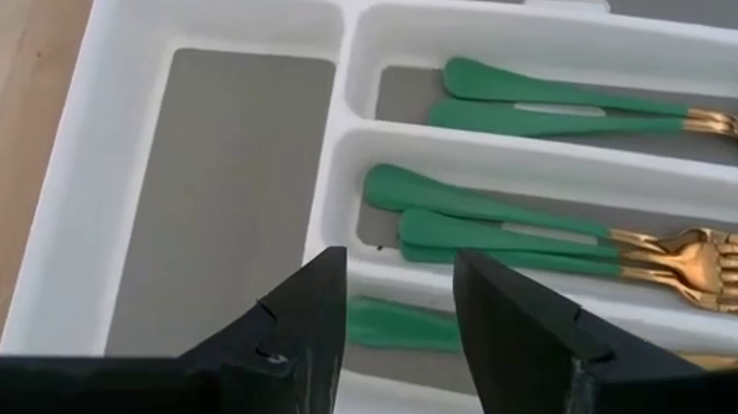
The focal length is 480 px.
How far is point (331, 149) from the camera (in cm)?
20.0
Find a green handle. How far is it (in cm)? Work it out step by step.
Location: (399, 190)
Edges: (365, 182), (609, 231)
Span in the image = sqrt((609 - 365)^2 + (231 - 182)^2) = 249 px
Actual span: about 11.1 cm
Depth = focal length * actual span / span in the image = 480 * 11.1 / 249 = 21.4 cm
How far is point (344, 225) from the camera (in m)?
0.221
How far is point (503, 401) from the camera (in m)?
0.078
